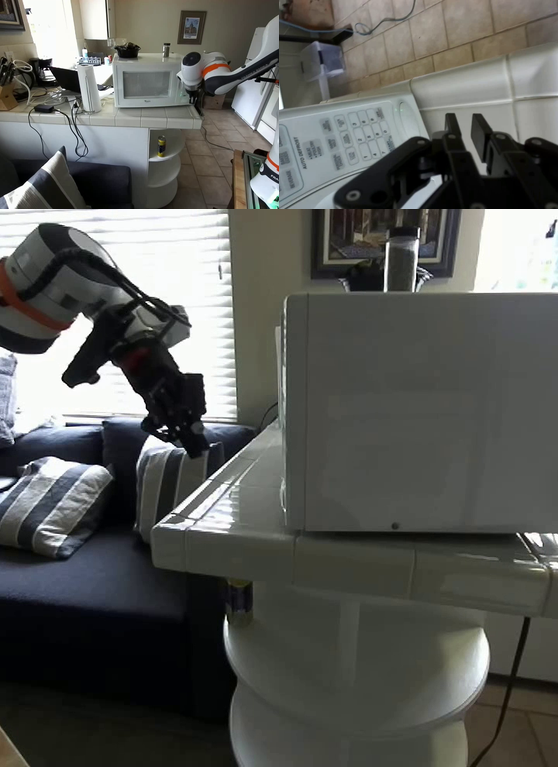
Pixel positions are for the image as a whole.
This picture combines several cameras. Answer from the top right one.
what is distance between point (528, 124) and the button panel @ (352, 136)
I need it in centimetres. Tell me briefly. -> The 3D distance between point (528, 124) and the button panel @ (352, 136) comes to 19.3 cm.
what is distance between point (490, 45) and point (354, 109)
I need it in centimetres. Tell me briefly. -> The 3D distance between point (490, 45) and point (354, 109) comes to 113.6 cm.
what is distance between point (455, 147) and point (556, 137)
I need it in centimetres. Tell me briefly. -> The 3D distance between point (455, 147) and point (556, 137) comes to 16.0 cm.
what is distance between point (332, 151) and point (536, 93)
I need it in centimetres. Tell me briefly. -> The 3D distance between point (332, 151) and point (536, 93) comes to 21.8 cm.
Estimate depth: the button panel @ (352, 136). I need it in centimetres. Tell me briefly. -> The button panel @ (352, 136) lies at roughly 23.4 cm from the camera.
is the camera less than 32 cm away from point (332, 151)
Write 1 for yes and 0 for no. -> 1
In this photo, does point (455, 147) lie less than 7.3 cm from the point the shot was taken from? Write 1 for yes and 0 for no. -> 0
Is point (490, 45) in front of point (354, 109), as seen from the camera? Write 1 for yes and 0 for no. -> 0
